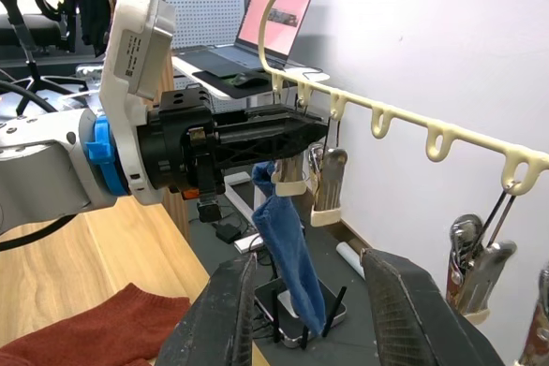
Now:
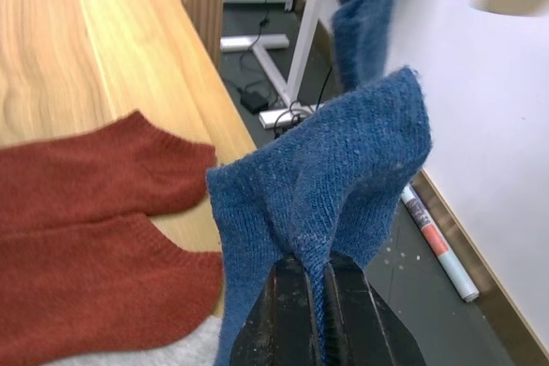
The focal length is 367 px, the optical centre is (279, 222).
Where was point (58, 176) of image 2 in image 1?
[80, 343]
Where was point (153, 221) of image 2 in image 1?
[150, 363]
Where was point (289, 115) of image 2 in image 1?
[261, 239]
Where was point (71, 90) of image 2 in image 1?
[81, 276]
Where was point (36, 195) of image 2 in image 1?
[65, 360]
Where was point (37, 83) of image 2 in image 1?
[56, 276]
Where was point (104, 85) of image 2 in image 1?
[105, 267]
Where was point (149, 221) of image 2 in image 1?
[148, 363]
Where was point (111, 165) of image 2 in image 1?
[116, 327]
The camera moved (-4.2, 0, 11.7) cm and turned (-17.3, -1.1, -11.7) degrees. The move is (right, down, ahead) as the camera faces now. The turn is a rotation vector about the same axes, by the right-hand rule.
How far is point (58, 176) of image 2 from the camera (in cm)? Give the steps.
Same point in image 1: (80, 343)
Lens distortion: small
With the camera's turn undone = (80, 343) rotated by (17.3, 1.1, 11.7) degrees = (87, 189)
Parallax in x = 87 − 58 = 29 px
Pixels from centre = 87 − 279 = -192 px
Depth = (focal length × move right − pixels from centre × move ahead) ÷ parallax = (367 × (-4.2) − (-192) × 11.7) ÷ 29 = (-1541.4 − (-2246.4)) ÷ 29 = 705 ÷ 29 = 24.3 cm
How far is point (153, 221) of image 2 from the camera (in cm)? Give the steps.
Same point in image 1: (150, 363)
Lens distortion: small
With the camera's turn undone = (150, 363) rotated by (17.3, 1.1, 11.7) degrees = (151, 220)
Parallax in x = 151 − 153 = -2 px, too small to triangulate
Estimated depth ≈ 24.9 cm
